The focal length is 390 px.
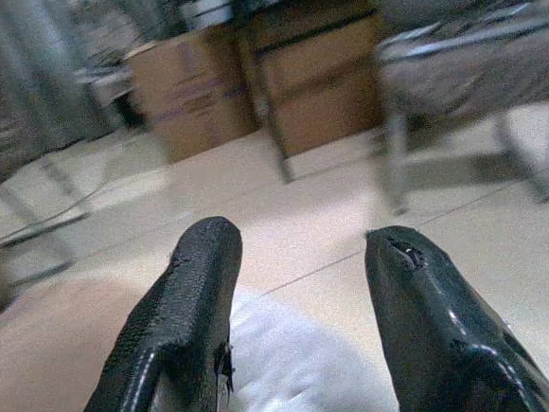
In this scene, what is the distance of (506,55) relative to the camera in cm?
82.8

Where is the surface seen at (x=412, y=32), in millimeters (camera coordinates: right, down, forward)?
(372, -468, 1054)

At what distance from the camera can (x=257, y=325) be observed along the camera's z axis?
471 millimetres

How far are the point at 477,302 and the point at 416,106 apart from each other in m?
0.900

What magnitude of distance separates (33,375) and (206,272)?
474 millimetres

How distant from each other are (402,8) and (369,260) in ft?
3.344

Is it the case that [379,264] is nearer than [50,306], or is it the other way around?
[379,264]

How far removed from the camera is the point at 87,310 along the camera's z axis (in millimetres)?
517

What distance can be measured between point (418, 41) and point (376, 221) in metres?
0.482

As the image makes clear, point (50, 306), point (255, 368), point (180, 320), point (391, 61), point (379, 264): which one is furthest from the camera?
point (391, 61)

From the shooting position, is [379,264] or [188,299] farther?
[379,264]

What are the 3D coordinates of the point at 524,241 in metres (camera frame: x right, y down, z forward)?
(0.572, 0.080, 0.887)

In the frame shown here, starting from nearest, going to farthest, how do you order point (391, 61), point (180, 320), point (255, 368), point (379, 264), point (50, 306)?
point (180, 320) < point (379, 264) < point (255, 368) < point (50, 306) < point (391, 61)

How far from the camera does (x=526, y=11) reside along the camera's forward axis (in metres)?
0.965

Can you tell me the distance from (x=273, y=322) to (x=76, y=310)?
27.0 cm

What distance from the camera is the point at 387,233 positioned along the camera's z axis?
0.293 ft

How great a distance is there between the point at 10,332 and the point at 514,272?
922 millimetres

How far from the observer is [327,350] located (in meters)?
0.484

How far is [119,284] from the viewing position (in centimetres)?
58.4

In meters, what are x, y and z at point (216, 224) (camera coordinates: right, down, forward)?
(-0.014, 0.004, 0.090)

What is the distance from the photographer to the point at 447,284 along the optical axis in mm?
68

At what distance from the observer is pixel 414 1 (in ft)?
3.021

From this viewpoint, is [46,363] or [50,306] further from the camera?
[50,306]
